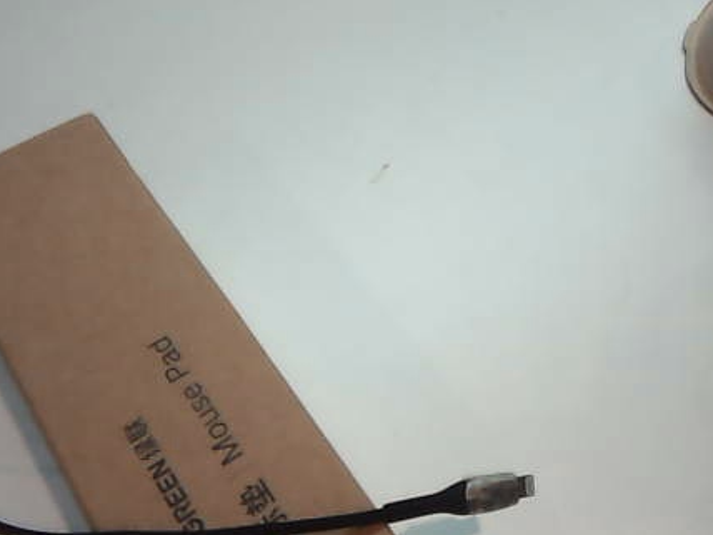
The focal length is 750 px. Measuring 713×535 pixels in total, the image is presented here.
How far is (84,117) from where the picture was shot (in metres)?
0.29

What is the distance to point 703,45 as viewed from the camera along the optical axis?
0.39m

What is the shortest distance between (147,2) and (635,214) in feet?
0.95

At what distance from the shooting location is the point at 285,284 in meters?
0.33

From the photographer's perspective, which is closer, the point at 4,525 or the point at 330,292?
the point at 4,525

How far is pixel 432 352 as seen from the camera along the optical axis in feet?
1.02

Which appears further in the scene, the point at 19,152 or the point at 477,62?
the point at 477,62

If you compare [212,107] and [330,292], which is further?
[212,107]

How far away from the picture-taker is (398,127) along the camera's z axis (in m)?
0.38

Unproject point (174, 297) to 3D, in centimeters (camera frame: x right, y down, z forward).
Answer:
(-5.9, 1.0, 25.1)

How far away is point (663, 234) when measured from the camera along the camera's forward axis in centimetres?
34.1

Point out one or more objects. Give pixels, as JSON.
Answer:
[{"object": "charging cable", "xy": [194, 532]}]

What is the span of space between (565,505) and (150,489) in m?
0.15

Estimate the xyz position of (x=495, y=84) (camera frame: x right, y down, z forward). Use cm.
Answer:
(7.3, -9.6, 39.5)

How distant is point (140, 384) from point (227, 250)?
0.12m

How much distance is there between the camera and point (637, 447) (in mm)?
287

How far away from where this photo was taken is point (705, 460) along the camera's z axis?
0.28 m

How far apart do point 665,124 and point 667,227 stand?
0.07 meters
